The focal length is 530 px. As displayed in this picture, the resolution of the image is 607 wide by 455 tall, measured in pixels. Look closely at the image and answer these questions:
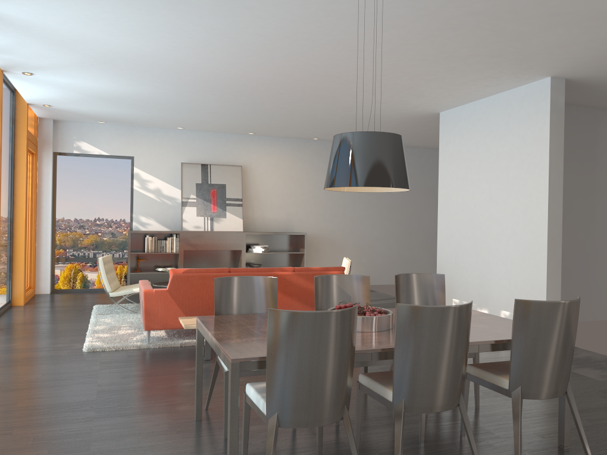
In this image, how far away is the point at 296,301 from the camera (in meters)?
6.15

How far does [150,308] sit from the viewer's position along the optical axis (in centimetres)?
561

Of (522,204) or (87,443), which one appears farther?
(522,204)

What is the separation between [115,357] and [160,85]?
11.8ft

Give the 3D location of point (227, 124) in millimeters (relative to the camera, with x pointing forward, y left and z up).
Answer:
(9680, 1394, 1891)

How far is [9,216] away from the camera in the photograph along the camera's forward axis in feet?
26.2

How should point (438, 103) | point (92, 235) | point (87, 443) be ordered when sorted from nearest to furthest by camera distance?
point (87, 443) < point (438, 103) < point (92, 235)

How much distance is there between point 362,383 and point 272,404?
2.55 ft

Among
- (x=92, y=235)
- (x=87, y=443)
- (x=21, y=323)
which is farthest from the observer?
(x=92, y=235)

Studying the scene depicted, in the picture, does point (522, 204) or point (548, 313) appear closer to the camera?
point (548, 313)

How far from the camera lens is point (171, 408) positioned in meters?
3.87

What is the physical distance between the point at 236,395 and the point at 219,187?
8.13 metres

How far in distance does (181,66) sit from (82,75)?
1.41 m

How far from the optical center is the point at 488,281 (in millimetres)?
7162

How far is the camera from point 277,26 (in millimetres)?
4757

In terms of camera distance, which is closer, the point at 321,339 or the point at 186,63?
the point at 321,339

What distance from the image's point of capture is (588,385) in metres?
4.64

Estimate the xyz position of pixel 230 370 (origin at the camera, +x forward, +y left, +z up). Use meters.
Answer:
(2.58, 0.36, -0.70)

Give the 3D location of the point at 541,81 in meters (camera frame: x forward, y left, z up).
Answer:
(6.32, -2.85, 1.76)

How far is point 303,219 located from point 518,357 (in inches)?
329

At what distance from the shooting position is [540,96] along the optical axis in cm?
633

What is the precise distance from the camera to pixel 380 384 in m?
2.97

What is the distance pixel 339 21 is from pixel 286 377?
329 cm
